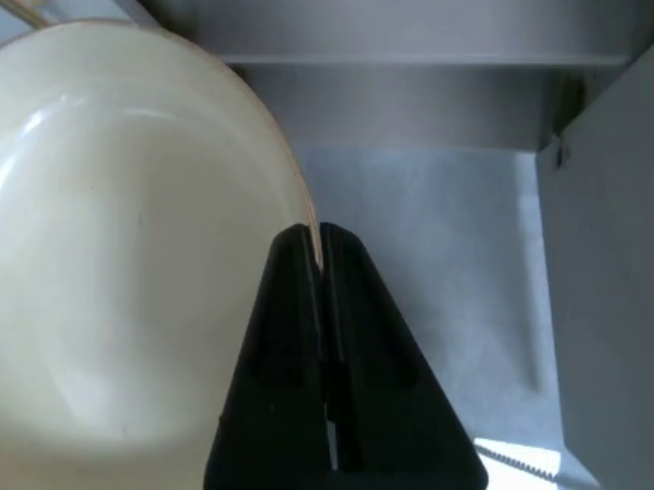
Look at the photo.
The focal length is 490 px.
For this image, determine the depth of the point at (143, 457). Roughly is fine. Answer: approx. 6 in
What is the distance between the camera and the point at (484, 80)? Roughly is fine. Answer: approx. 28 in
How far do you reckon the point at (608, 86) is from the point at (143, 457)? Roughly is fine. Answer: approx. 19 in
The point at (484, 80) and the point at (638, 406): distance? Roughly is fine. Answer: approx. 18 in
